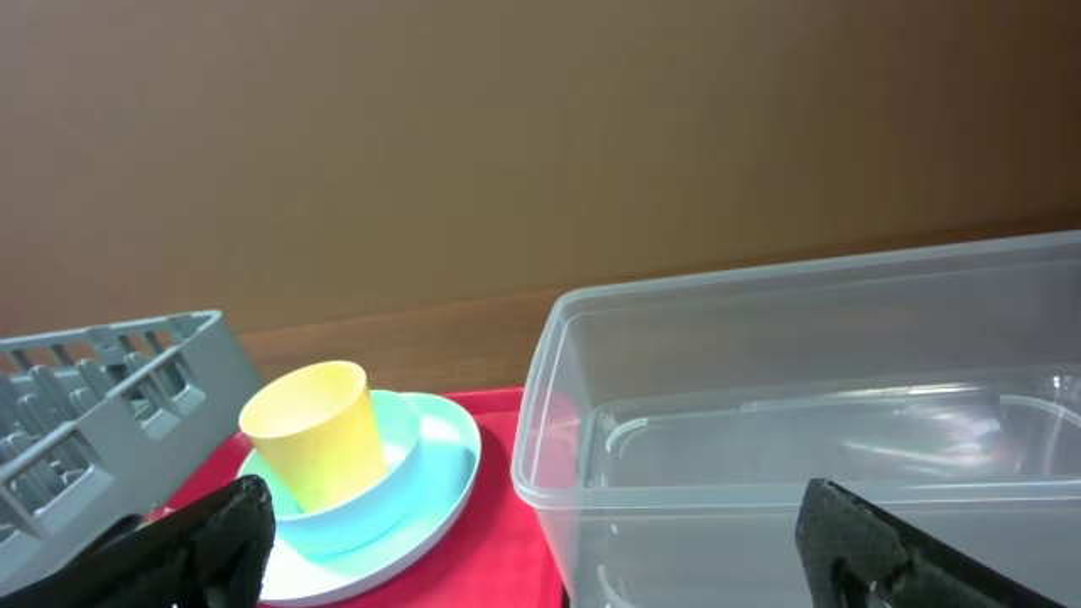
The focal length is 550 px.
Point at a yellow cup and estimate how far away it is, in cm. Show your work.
Position in the image: (321, 429)
Endpoints: (266, 461), (372, 408)
Apparent size = sqrt((372 - 266)^2 + (461 - 408)^2) = 119 px
True size: about 6.4 cm
Depth = focal length * true size / apparent size = 550 * 6.4 / 119 = 29.6 cm
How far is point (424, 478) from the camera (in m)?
0.343
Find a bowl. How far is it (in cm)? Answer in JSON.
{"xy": [331, 531], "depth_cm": 30.1}
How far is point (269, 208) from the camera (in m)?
0.626
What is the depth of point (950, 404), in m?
0.339
